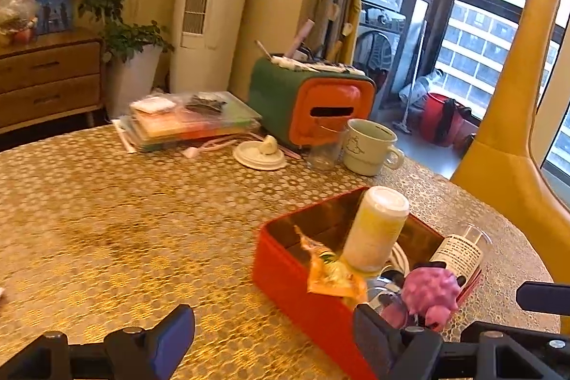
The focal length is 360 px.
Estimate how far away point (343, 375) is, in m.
0.290
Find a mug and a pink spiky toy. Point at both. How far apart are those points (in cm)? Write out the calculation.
Mug: pixel (370, 146), depth ~ 55.0 cm
Pink spiky toy: pixel (430, 292), depth ~ 26.9 cm
Offset across the image ~ 17.9 cm
Depth offset = 55.0 - 26.9 = 28.1 cm
Straight-line distance = sqrt(offset across the image**2 + depth offset**2) = sqrt(17.9**2 + 28.1**2) = 33.3 cm
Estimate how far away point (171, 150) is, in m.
0.543
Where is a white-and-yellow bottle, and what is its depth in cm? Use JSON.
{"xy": [375, 229], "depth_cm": 30.8}
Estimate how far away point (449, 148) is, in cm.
241.0
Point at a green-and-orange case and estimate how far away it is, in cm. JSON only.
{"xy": [312, 103], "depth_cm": 55.0}
